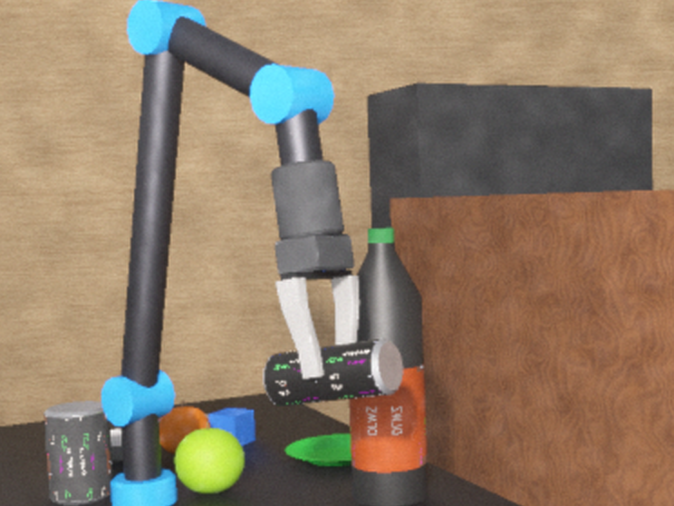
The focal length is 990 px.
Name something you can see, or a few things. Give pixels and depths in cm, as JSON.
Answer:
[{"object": "can", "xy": [78, 452], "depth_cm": 116.1}, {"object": "cube", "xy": [236, 423], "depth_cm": 140.4}, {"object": "plate", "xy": [323, 450], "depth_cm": 134.7}]

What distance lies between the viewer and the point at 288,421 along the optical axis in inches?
61.21

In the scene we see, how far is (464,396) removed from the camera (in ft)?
5.505

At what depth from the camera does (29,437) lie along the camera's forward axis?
152.6 cm

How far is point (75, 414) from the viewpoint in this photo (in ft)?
3.807

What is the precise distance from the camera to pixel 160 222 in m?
1.088

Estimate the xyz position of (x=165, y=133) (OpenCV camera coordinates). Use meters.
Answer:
(-0.182, -0.127, 1.070)

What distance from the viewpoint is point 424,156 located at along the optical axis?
2.717 meters

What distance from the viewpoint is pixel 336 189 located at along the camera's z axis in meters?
0.958

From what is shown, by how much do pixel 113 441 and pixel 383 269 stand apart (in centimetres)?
54.9

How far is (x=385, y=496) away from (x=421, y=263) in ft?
2.458

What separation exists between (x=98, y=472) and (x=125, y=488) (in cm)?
7.3

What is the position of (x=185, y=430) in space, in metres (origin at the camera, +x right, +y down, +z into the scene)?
(-0.205, 0.241, 1.342)

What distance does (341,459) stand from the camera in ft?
4.249
